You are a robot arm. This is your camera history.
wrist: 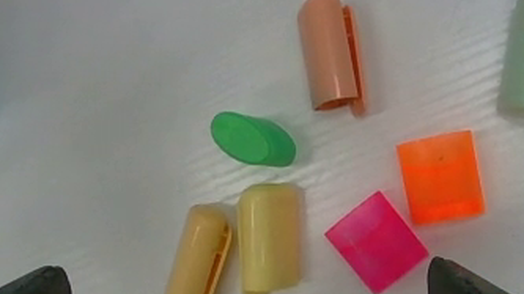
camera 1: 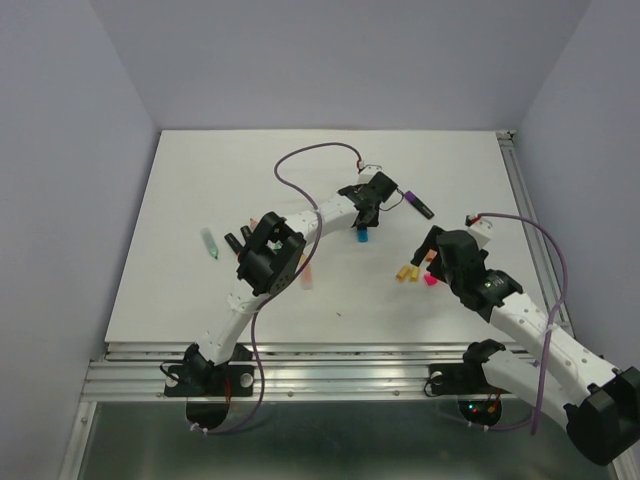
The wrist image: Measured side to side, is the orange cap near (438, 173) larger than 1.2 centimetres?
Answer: yes
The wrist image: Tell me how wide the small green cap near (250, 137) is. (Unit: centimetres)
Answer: 1.7
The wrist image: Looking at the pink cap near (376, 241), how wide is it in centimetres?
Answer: 2.5
